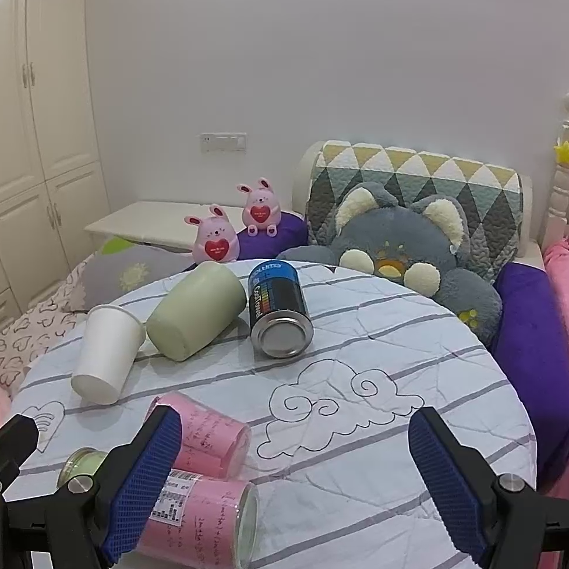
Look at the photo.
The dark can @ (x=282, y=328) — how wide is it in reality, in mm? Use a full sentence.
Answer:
To fit around the dark can @ (x=282, y=328), the fingers should spread 59mm.
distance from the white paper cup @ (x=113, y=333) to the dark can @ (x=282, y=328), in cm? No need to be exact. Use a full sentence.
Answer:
The direct distance between the white paper cup @ (x=113, y=333) and the dark can @ (x=282, y=328) works out to 17cm.
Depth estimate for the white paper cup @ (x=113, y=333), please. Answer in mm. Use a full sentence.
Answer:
The distance from the camera to the white paper cup @ (x=113, y=333) is 335mm.
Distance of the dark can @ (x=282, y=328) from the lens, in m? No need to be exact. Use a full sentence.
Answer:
The z-distance from the camera to the dark can @ (x=282, y=328) is 0.36m.
